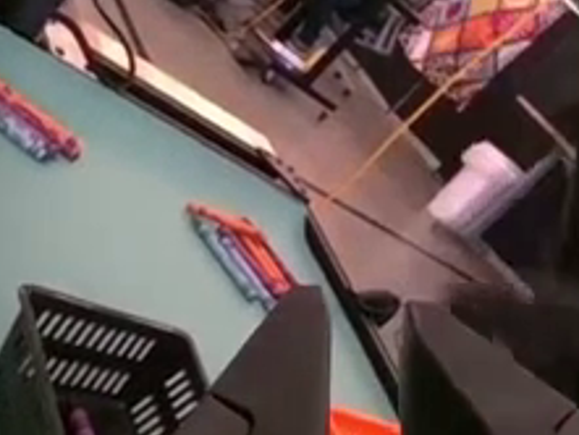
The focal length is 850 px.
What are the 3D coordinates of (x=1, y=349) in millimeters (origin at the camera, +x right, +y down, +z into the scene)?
(-147, 67, 436)

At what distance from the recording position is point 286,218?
89.3cm

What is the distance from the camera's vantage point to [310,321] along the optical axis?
0.313 feet

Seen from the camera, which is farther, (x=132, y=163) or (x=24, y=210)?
(x=132, y=163)

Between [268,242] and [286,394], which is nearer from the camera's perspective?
[286,394]

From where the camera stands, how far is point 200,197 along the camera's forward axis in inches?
30.32

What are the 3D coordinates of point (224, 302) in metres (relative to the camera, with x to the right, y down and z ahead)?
(-0.050, 0.065, 0.659)

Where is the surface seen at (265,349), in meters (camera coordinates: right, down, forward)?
(-0.002, 0.013, 0.087)

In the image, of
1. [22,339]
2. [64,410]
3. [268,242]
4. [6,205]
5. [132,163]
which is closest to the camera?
[22,339]

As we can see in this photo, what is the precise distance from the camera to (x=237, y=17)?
14.984ft

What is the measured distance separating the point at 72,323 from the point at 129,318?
3.2 cm

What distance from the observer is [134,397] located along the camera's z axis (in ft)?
1.535

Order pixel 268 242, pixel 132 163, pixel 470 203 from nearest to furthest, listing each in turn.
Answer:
pixel 132 163 < pixel 268 242 < pixel 470 203

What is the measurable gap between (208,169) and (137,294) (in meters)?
0.280

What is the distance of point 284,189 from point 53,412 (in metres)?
0.613

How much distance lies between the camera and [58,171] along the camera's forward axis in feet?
2.009

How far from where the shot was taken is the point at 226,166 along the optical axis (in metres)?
0.873

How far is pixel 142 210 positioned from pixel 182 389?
0.792ft

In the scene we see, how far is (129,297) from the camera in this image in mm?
563

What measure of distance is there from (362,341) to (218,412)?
743 millimetres

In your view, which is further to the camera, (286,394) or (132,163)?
(132,163)

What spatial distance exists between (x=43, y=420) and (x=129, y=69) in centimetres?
50.5

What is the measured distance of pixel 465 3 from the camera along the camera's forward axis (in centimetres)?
456.6
